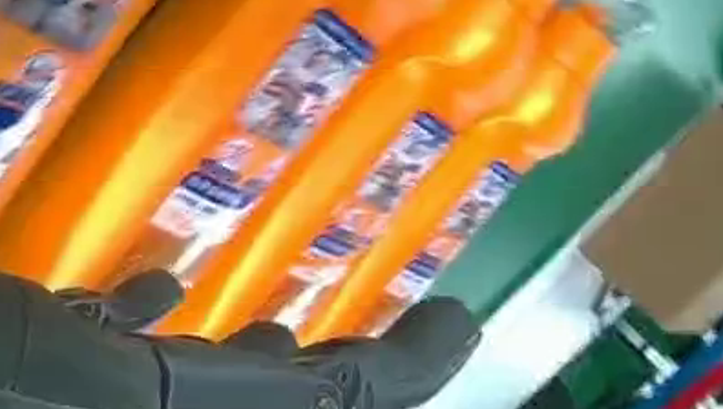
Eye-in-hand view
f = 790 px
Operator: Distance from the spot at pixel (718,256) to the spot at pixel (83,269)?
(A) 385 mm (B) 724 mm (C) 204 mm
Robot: B
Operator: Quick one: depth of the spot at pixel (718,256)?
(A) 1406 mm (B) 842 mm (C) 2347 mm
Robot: B
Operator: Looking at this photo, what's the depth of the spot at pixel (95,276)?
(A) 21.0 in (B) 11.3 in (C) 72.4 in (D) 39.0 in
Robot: B
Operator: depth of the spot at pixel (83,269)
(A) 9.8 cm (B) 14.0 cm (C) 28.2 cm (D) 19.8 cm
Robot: C
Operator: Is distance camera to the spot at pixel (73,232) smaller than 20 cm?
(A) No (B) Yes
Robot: A
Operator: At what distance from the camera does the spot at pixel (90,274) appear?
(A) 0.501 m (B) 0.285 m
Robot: B
